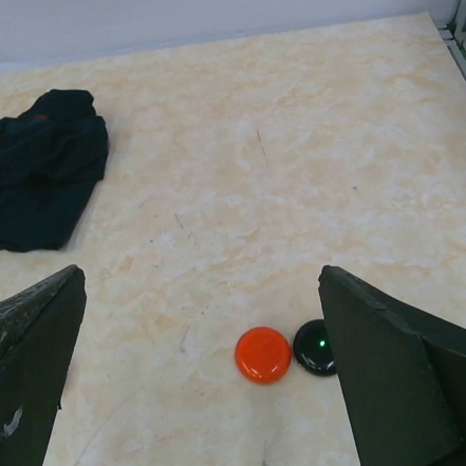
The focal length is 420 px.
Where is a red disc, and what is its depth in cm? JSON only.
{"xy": [263, 350], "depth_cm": 35.7}
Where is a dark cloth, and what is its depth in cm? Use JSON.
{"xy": [23, 191], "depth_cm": 49.6}
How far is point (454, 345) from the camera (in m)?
0.078
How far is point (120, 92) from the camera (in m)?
0.655
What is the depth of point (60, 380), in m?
0.123
